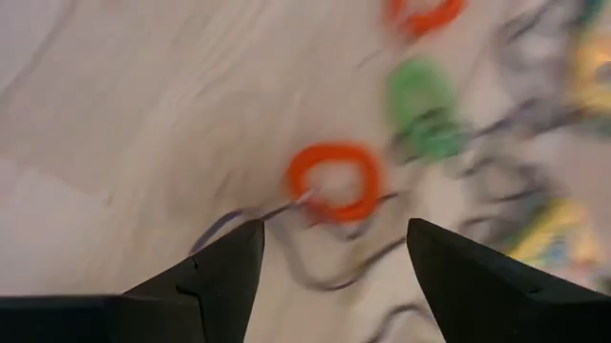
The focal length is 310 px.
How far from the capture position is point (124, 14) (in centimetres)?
13.8

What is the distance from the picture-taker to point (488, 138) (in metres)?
0.197

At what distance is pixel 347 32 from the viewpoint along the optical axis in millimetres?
166

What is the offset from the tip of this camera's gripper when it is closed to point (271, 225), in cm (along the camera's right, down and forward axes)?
(-3.0, 0.8, 5.7)

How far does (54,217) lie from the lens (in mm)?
140

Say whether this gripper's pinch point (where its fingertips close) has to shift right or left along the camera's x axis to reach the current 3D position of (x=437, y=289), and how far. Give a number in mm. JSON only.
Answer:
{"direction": "right", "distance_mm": 26}

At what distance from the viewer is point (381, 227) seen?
184mm

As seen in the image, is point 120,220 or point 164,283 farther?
point 120,220

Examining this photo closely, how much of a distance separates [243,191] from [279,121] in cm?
4.1

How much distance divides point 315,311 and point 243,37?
0.506 feet

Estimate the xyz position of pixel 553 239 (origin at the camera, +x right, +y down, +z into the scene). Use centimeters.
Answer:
(16.5, 4.4, 20.6)

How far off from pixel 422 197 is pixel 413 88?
6.6 cm

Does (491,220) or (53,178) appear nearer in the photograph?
(53,178)

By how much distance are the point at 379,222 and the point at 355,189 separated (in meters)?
0.028

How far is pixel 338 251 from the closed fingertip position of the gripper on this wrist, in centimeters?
7.4

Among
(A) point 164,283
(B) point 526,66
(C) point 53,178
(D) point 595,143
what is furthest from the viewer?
(D) point 595,143

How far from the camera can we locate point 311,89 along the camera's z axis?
164 millimetres

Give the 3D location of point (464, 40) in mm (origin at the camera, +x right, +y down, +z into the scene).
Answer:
(94, -81, 185)

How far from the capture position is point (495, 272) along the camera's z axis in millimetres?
66

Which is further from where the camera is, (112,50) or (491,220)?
(491,220)

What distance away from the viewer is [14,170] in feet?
0.438

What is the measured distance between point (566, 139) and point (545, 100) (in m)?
0.035

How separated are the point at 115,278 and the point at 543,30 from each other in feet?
0.955

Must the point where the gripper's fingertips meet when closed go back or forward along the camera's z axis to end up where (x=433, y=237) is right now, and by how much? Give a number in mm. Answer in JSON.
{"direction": "back", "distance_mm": 22}

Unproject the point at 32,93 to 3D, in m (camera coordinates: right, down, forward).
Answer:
(-0.119, -0.035, 0.132)

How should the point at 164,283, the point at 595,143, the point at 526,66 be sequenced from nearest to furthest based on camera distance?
the point at 164,283 < the point at 526,66 < the point at 595,143

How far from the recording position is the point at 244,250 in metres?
0.084
